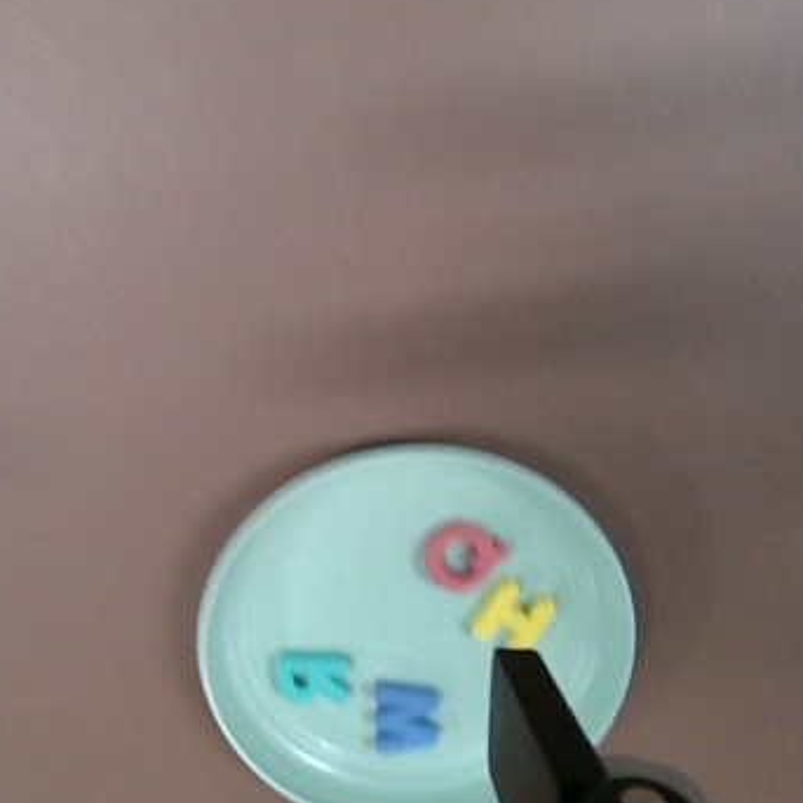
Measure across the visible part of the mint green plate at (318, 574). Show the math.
Actual size: about 19.9 cm
Edge pixels: (246, 760), (580, 509)
Size in pixels = sqrt((580 - 246)^2 + (760 - 509)^2) = 418 px
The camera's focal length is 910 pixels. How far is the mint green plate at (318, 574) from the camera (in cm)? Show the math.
Distance from the camera = focal length * actual size / size in pixels = 910 * 19.9 / 418 = 43.3 cm
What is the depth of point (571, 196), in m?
0.39
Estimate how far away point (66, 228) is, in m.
0.40
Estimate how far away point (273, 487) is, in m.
0.43
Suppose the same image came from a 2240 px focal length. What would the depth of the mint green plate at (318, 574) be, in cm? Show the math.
Distance from the camera = focal length * actual size / size in pixels = 2240 * 19.9 / 418 = 106.6 cm
